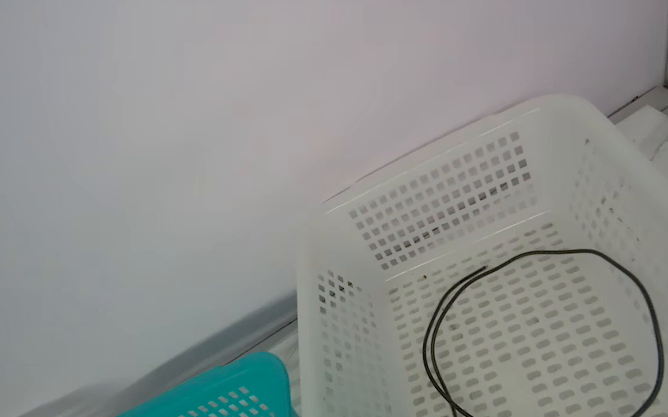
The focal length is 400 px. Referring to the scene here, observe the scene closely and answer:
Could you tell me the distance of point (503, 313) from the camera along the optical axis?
337 mm

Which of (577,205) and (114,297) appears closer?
(577,205)

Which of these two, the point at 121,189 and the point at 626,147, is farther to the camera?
the point at 121,189

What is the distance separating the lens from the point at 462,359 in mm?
333

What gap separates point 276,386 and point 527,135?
280 millimetres

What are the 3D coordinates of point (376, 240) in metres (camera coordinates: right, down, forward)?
(0.043, 0.030, 0.393)

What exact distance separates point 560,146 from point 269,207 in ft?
0.843

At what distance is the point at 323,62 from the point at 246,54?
0.183 feet

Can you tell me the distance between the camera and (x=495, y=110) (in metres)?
0.375

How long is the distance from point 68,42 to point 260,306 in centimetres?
29.1

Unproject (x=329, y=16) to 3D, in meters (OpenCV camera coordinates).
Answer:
(-0.002, -0.127, 0.285)

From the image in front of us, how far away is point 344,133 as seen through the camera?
0.345 m

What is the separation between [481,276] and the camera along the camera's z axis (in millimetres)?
366

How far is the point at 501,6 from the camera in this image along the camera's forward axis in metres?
0.313

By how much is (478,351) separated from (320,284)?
0.144 meters

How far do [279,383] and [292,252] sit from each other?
14.2 cm

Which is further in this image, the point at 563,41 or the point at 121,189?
the point at 563,41

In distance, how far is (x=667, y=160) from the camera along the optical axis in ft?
1.128

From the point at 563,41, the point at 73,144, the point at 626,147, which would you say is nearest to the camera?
the point at 626,147

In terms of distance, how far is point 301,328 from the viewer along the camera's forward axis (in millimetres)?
310

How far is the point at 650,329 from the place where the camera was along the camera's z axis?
267 mm

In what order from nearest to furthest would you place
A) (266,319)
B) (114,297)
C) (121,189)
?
1. (121,189)
2. (114,297)
3. (266,319)

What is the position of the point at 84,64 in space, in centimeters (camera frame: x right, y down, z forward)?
(-15.7, -8.6, 26.5)
